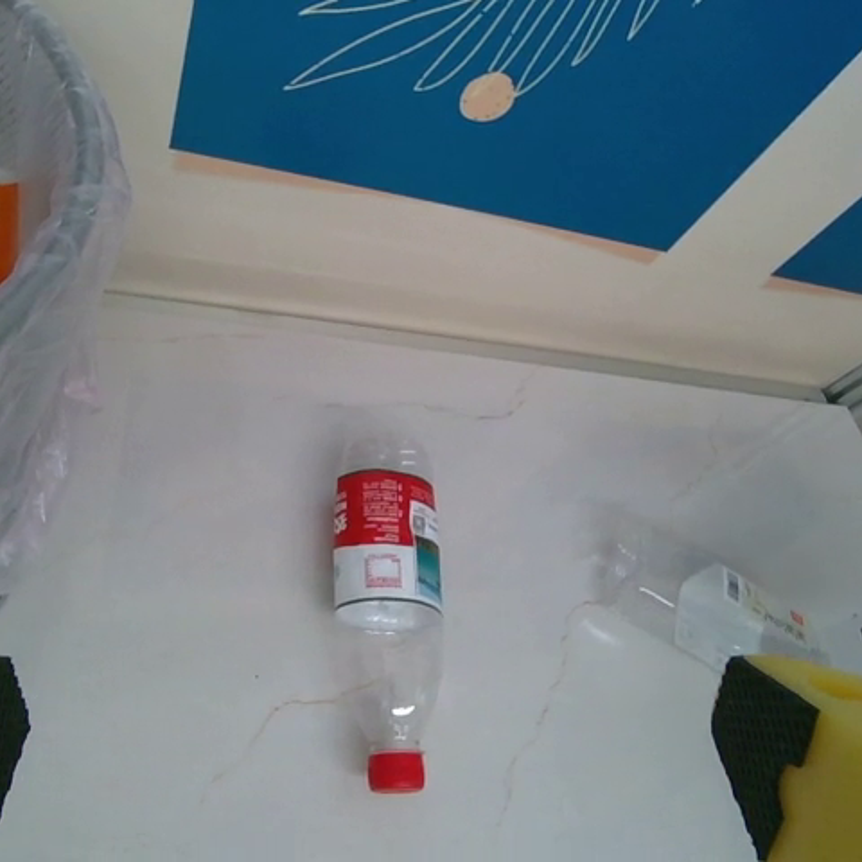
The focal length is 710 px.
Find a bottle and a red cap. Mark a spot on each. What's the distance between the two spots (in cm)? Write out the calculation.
Bottle: pixel (390, 615), depth ≈ 43.2 cm
Red cap: pixel (394, 771), depth ≈ 38.5 cm
Gap across the image ≈ 7.4 cm
Depth gap = 43.2 - 38.5 = 4.7 cm
Distance = √(gap across the image² + depth gap²) = √(7.4² + 4.7²) = 8.8 cm
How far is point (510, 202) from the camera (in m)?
0.532
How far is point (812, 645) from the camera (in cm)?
55.0
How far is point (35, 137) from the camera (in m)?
0.247
